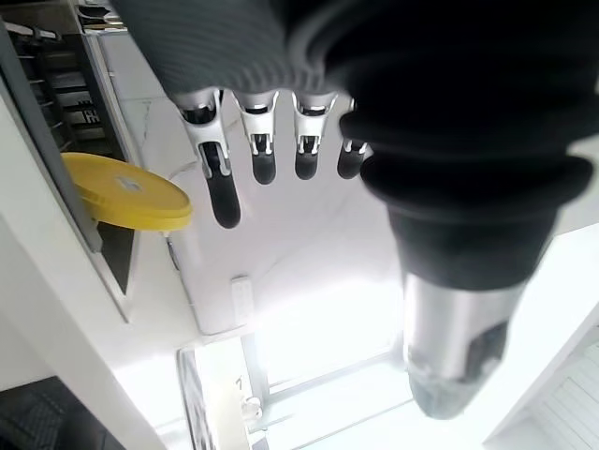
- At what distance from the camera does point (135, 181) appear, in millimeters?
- 439 mm
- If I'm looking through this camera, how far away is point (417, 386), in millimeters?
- 81 mm
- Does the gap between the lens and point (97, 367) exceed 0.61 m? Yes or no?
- no
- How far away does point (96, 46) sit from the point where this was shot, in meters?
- 0.546 m
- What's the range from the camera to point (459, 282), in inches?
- 2.4 in
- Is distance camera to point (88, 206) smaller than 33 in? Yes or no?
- yes
